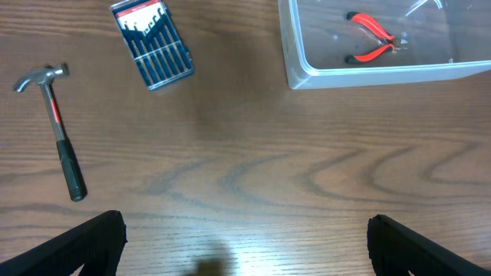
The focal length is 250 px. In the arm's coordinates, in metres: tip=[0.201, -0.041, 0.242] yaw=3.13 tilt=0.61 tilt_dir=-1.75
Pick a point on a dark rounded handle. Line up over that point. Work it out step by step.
Dark rounded handle: at (77, 190)
Going straight down, the gripper lands at: (224, 187)
Gap right in the picture ≈ -0.188 m
Gap up in the picture ≈ -0.005 m
Picture right, in the arm's axes = (cos(yaw), sin(yaw)) = (cos(3.13), sin(3.13)) = (-1.000, 0.012)
Picture up, in the arm's axes = (-sin(yaw), cos(yaw)) = (-0.012, -1.000)
Move = gap right · picture right + gap up · picture up = -0.188 · (-1.000, 0.012) + (-0.005) · (-0.012, -1.000) = (0.188, 0.003) m
New position = tip + move = (0.201, -0.041) + (0.188, 0.003) = (0.389, -0.038) m
Distance to move = √(0.188² + 0.003²) = 0.188 m
Lined up before the move (within 0.02 m)? 0.188 ≥ 0.02, so no
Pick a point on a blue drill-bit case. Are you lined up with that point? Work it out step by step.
Blue drill-bit case: at (159, 50)
Going straight down, the gripper lands at: (224, 187)
Gap right in the picture ≈ -0.096 m
Gap up in the picture ≈ 0.187 m
Picture right, in the arm's axes = (cos(yaw), sin(yaw)) = (cos(3.13), sin(3.13)) = (-1.000, 0.012)
Picture up, in the arm's axes = (-sin(yaw), cos(yaw)) = (-0.012, -1.000)
Move = gap right · picture right + gap up · picture up = -0.096 · (-1.000, 0.012) + 0.187 · (-0.012, -1.000) = (0.094, -0.188) m
New position = tip + move = (0.201, -0.041) + (0.094, -0.188) = (0.295, -0.229) m
Distance to move = √(0.094² + (-0.188)²) = 0.210 m
Lined up (within 0.02 m)? 0.210 ≥ 0.02, so no
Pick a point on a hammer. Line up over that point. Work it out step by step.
Hammer: at (41, 76)
Going straight down, the gripper lands at: (224, 187)
Gap right in the picture ≈ -0.248 m
Gap up in the picture ≈ 0.145 m
Picture right, in the arm's axes = (cos(yaw), sin(yaw)) = (cos(3.13), sin(3.13)) = (-1.000, 0.012)
Picture up, in the arm's axes = (-sin(yaw), cos(yaw)) = (-0.012, -1.000)
Move = gap right · picture right + gap up · picture up = -0.248 · (-1.000, 0.012) + 0.145 · (-0.012, -1.000) = (0.246, -0.148) m
New position = tip + move = (0.201, -0.041) + (0.246, -0.148) = (0.447, -0.189) m
Distance to move = √(0.246² + (-0.148)²) = 0.287 m
Lined up before the move (within 0.02 m)? 0.287 ≥ 0.02, so no
